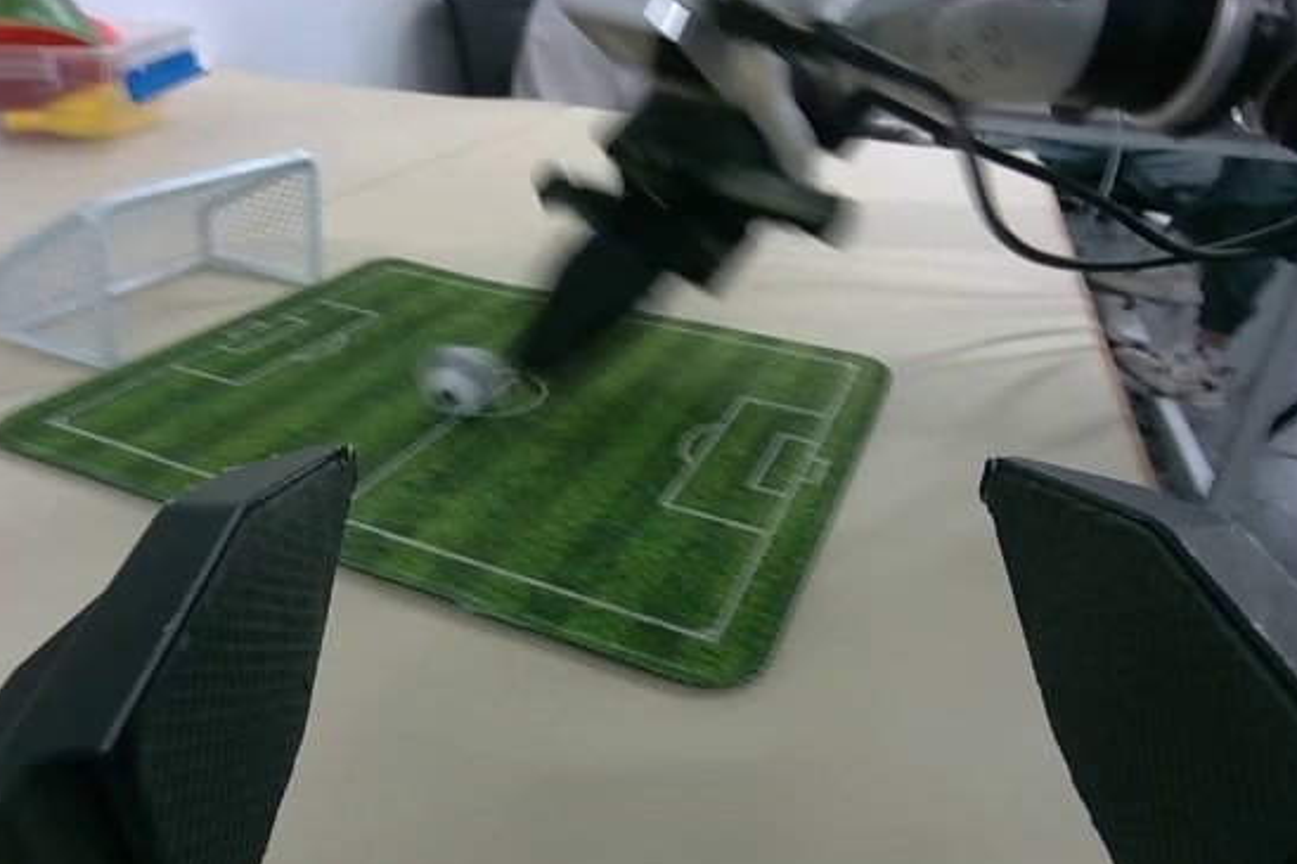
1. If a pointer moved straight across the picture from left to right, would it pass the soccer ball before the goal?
no
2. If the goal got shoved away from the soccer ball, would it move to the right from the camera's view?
no
